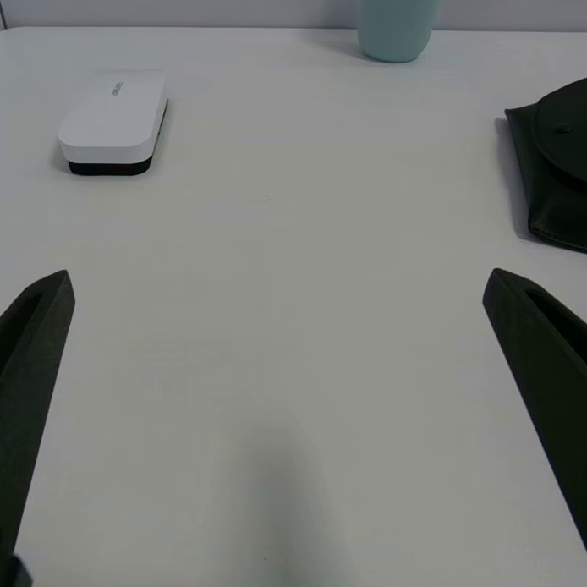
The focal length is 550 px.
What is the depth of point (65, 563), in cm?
17.6
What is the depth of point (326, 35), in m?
0.571
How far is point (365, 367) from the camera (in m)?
0.237
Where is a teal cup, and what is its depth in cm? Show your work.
Pixel: (403, 41)
Opposite edges: (358, 31), (430, 31)
Size in the image = 430 − 358 = 72 px
True size ≈ 6.5 cm
Distance = focal length × true size ÷ size in the image = 550 × 6.5 ÷ 72 = 49.7 cm
